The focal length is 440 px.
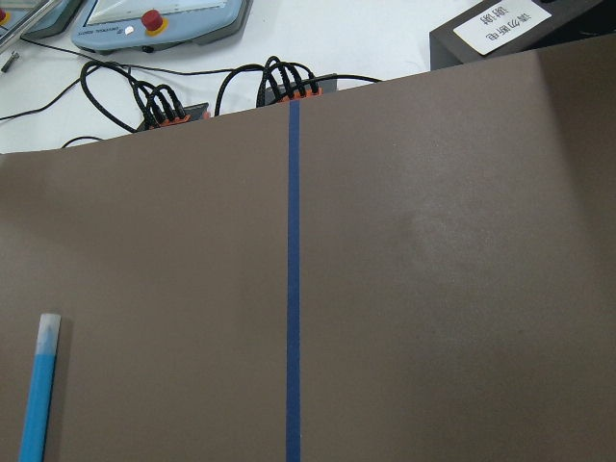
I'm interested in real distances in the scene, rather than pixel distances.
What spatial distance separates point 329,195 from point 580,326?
20.3 centimetres

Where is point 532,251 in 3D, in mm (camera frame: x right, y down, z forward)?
(158, 16, 312)

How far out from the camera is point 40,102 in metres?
0.709

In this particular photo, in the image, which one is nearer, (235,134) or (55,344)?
(55,344)

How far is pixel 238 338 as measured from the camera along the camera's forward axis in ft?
1.124

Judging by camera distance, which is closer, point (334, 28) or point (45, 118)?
point (334, 28)

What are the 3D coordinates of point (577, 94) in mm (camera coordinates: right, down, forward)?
(215, -108, 353)

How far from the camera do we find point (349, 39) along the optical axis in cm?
58.7

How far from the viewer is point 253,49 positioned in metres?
0.627

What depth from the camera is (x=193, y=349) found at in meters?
0.348

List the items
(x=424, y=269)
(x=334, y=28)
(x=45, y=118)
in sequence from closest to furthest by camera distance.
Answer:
(x=424, y=269)
(x=334, y=28)
(x=45, y=118)

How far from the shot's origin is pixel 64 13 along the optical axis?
29.90 inches

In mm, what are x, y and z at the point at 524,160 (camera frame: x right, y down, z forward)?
(166, -53, 342)

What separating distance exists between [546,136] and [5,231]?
1.695 ft

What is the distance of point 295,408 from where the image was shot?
309 mm

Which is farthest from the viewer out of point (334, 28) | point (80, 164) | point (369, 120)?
point (334, 28)

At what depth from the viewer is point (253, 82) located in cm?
60.0

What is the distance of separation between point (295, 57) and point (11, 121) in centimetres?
47.7

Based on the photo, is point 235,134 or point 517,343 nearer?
point 517,343

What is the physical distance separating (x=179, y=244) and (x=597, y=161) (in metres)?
0.340

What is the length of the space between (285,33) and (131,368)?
48.5 cm

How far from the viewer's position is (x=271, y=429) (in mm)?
308

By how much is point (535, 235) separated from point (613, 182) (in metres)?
0.068
